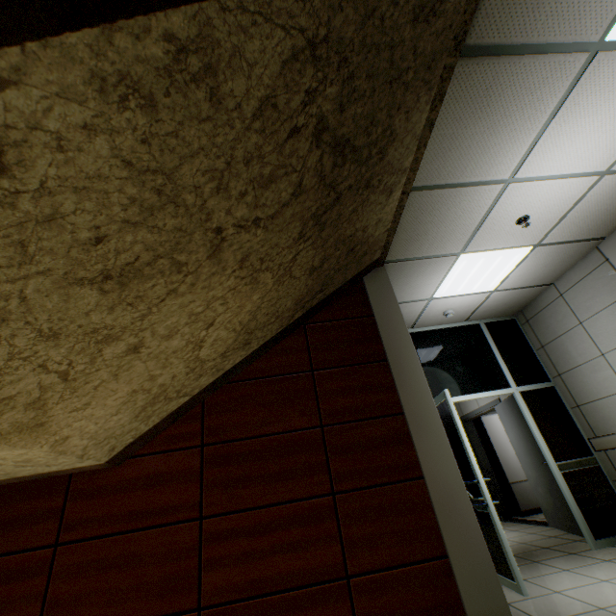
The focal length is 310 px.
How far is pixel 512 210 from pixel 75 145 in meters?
3.66

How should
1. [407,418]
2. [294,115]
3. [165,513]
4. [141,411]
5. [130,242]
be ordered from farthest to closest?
1. [407,418]
2. [165,513]
3. [141,411]
4. [294,115]
5. [130,242]

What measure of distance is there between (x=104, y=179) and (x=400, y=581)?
288 cm

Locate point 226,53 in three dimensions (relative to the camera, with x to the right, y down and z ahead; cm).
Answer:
(-27, -85, 102)

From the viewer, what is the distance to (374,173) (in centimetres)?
216

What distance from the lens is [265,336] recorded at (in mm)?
2717

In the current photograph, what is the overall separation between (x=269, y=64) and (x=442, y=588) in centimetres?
317

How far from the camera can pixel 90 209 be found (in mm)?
1059

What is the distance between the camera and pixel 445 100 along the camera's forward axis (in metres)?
2.14

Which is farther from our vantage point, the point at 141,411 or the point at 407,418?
the point at 407,418

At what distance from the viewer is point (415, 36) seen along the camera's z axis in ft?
5.09

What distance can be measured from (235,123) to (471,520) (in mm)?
2955

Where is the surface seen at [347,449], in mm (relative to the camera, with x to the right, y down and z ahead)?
(331, 1170, 2555)

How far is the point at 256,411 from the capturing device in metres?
2.69

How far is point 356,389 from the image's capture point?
2.82 metres

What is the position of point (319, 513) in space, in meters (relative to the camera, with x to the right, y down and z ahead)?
(0.08, 1.55, 2.32)

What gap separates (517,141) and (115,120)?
9.46 ft

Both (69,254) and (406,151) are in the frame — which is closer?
(69,254)

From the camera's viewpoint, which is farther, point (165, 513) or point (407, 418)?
point (407, 418)

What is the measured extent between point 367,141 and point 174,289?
4.62 ft

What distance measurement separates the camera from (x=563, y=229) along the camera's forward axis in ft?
11.9

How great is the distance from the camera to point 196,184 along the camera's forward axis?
1.27 m

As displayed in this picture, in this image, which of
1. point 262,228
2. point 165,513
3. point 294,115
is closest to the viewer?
point 294,115
